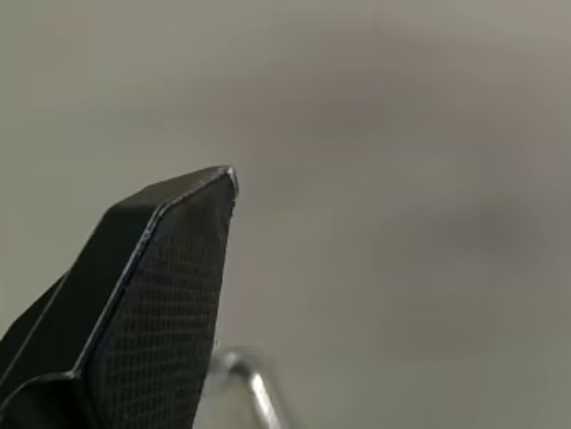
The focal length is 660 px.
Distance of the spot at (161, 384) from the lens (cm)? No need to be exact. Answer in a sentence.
The range from the camera to the spot at (161, 384) is 8 cm.
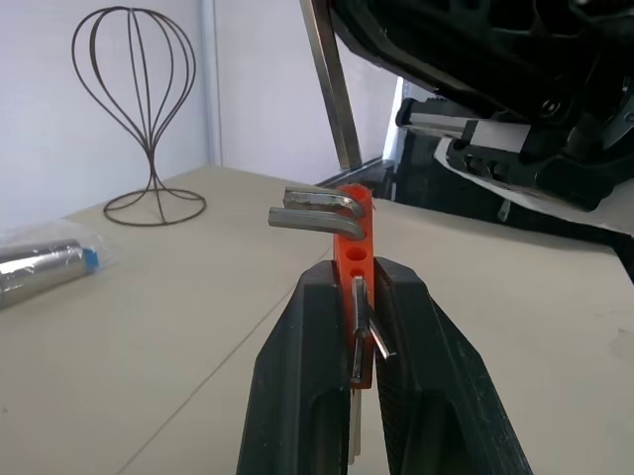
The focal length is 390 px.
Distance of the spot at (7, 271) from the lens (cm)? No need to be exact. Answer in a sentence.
The range from the camera to the spot at (7, 271) is 39 cm.
